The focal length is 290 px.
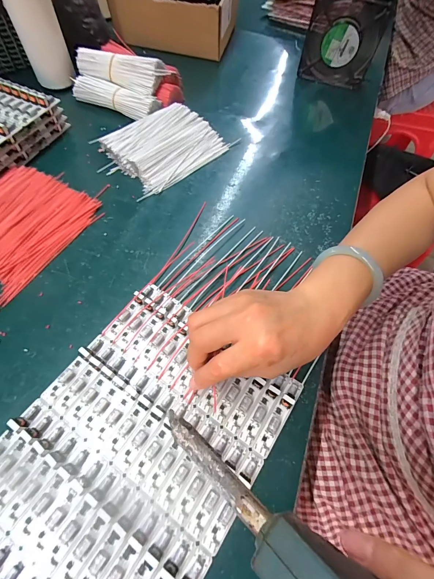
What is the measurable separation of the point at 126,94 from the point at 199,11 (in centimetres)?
19.8

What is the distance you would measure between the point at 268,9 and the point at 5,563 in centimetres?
95.6

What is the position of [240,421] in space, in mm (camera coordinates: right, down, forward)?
(22, 118, 257)

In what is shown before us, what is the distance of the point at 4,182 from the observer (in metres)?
0.354

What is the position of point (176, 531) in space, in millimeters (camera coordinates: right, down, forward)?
(-31, 185, 218)

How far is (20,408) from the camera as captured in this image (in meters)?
0.250

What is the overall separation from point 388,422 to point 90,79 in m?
0.636

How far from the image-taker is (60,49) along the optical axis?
0.452m

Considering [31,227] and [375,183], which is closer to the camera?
[31,227]

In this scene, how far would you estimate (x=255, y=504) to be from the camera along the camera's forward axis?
0.506 ft

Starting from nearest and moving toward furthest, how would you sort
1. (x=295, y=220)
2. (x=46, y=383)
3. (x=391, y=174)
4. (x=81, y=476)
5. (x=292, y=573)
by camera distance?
(x=292, y=573) < (x=81, y=476) < (x=46, y=383) < (x=295, y=220) < (x=391, y=174)

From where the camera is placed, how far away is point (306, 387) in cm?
27.5

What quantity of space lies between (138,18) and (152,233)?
17.96 inches

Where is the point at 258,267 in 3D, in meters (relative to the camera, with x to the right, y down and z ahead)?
(0.050, -0.026, 0.339)

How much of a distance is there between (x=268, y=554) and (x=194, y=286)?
0.769 feet

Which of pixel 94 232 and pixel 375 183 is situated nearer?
pixel 94 232

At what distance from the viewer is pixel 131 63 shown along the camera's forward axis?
43.1 centimetres

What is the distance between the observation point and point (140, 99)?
1.419ft

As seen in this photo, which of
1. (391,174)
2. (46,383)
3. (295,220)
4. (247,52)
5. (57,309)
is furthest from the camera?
(391,174)

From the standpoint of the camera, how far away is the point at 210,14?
47.9 centimetres

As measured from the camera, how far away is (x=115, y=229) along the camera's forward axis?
1.163 feet

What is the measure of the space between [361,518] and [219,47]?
76.5 centimetres

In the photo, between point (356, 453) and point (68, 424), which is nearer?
point (68, 424)
